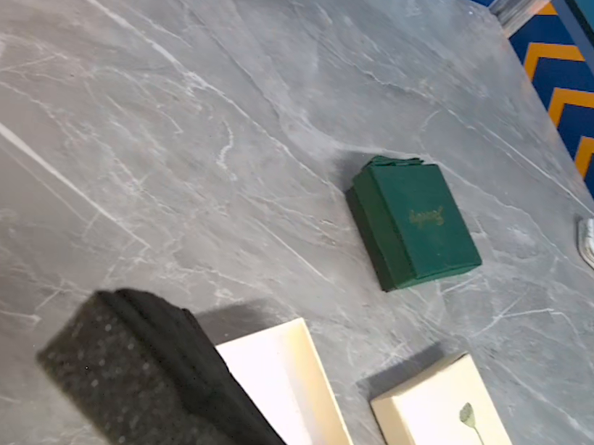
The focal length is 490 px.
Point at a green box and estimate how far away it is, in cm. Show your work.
Pixel: (421, 248)
Opposite edges: (384, 157), (433, 279)
Size in pixels = √((433 − 384)² + (279 − 157)²) = 131 px
Physical size ≈ 9.5 cm
Distance from the camera = focal length × physical size / size in pixels = 490 × 9.5 / 131 = 35.5 cm
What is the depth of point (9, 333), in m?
0.224
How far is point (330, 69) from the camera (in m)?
0.446
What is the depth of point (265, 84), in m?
0.390
